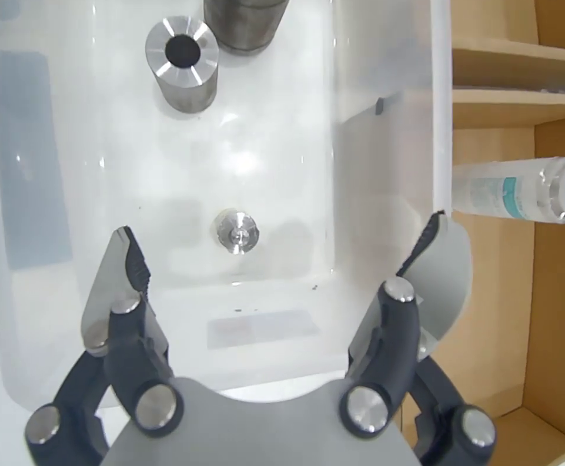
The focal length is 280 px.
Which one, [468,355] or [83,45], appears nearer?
[83,45]

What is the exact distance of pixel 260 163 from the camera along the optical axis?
20.7cm

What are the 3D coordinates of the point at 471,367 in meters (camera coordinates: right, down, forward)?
(0.190, 0.136, 0.285)

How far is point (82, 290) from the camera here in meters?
0.184

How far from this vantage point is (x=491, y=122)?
8.77 inches

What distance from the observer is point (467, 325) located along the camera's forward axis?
0.900 feet

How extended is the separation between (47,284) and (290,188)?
0.519 feet

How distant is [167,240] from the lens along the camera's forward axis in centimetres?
20.1

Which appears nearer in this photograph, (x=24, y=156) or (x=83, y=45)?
(x=24, y=156)

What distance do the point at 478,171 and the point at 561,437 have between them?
0.297 m

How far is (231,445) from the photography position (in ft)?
0.178

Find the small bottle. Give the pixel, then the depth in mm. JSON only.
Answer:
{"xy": [519, 191], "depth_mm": 168}

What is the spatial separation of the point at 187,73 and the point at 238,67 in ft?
0.210

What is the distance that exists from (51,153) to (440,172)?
20.6cm

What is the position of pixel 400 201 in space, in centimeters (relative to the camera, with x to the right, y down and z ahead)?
(6.6, -1.8, 15.9)

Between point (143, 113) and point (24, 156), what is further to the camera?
point (143, 113)

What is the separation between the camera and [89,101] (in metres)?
0.172

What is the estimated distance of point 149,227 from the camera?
0.196 meters

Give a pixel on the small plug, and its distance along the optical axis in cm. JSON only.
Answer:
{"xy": [234, 233], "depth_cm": 16.5}
